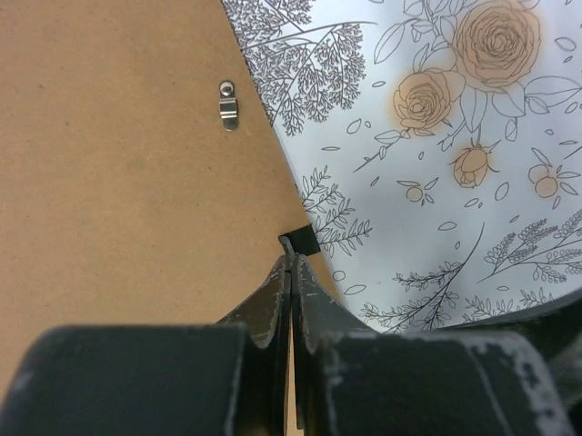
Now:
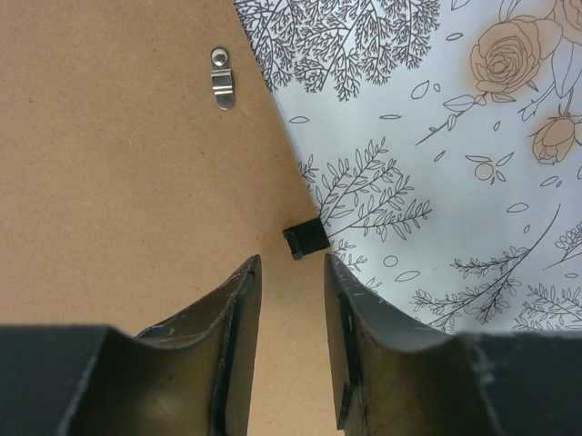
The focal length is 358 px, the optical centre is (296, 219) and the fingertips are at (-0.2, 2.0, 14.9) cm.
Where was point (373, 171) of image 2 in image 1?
[318, 194]
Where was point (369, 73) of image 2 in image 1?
[311, 113]
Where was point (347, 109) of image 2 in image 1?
[294, 142]
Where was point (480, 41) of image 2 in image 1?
[400, 87]
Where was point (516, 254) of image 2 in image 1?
[451, 269]
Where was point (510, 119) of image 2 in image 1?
[432, 150]
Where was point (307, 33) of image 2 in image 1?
[259, 82]
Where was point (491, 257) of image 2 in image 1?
[429, 271]
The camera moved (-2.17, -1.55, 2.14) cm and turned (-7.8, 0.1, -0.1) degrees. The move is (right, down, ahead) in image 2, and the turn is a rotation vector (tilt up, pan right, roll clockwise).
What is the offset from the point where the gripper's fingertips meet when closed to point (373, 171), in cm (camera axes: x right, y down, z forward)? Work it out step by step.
Match in image 1: (318, 194)
Lens distortion: small
Corrected for the turn = (318, 194) rotated by (7.8, -0.1, 0.1) degrees = (318, 144)
Shift in x = 318 - 373 = -55 px
Pixels from centre = 318 - 296 = 22 px
Depth = (focal length * move right - pixels from centre * move ahead) / shift = (358 * (-2.17) - 22 * 2.14) / (-55) = (-776.86 - 47.08) / (-55) = -823.94 / (-55) = 15.0 cm
Right of the camera = (x - centre x) * depth / focal length = (373 - 296) * 15.0 / 358 = 3.2 cm
Down from the camera = (y - centre y) * depth / focal length = (171 - 219) * 15.0 / 358 = -2.0 cm
Offset = (right, down, depth) - fingertips = (3.2, -2.0, 15.0) - (-0.2, 2.0, 14.9) = (3.4, -4.0, 0.1) cm
Between the fingers? no
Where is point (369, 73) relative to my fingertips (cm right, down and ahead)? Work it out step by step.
Match in image 1: (311, 113)
Lens distortion: small
Corrected for the turn = (311, 113) rotated by (7.8, -0.1, 0.1) degrees = (311, 57)
Shift in x = 311 - 369 = -58 px
Pixels from centre = 311 - 296 = 15 px
Depth = (focal length * move right - pixels from centre * move ahead) / shift = (358 * (-2.17) - 15 * 2.14) / (-58) = (-776.86 - 32.1) / (-58) = -808.96 / (-58) = 13.9 cm
Right of the camera = (x - centre x) * depth / focal length = (369 - 296) * 13.9 / 358 = 2.8 cm
Down from the camera = (y - centre y) * depth / focal length = (73 - 219) * 13.9 / 358 = -5.7 cm
Offset = (right, down, depth) - fingertips = (2.8, -5.7, 13.9) - (-0.2, 2.0, 14.9) = (3.0, -7.7, -1.0) cm
Between the fingers? no
